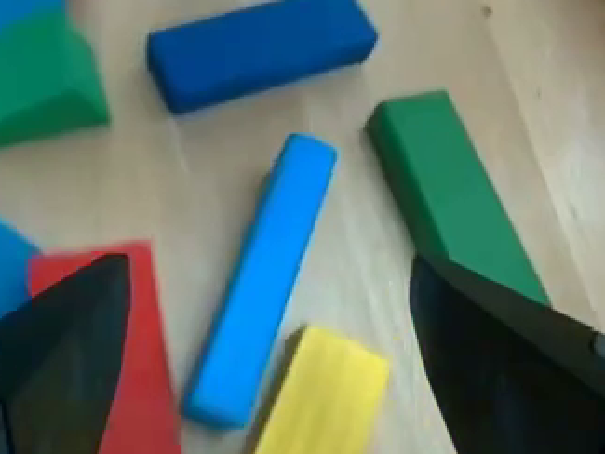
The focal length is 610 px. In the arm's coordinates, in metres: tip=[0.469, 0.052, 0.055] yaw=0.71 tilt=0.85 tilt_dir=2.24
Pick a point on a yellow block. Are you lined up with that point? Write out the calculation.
Yellow block: pixel (313, 412)
Spot straight below the gripper: (252, 321)
Offset right in the picture ≈ 0.016 m
Offset up in the picture ≈ -0.019 m
Picture right, in the arm's axes = (cos(yaw), sin(yaw)) = (cos(0.71), sin(0.71)) = (0.758, 0.652)
Picture up, in the arm's axes = (-sin(yaw), cos(yaw)) = (-0.652, 0.758)
Move = offset right · picture right + offset up · picture up = 0.016 · (0.758, 0.652) + (-0.019) · (-0.652, 0.758) = (0.025, -0.004) m
Target = tip + move = (0.469, 0.052) + (0.025, -0.004) = (0.494, 0.048) m
Distance to move = √(0.025² + (-0.004)²) = 0.025 m
Lined up (within 0.02 m)? 0.025 ≥ 0.02, so no
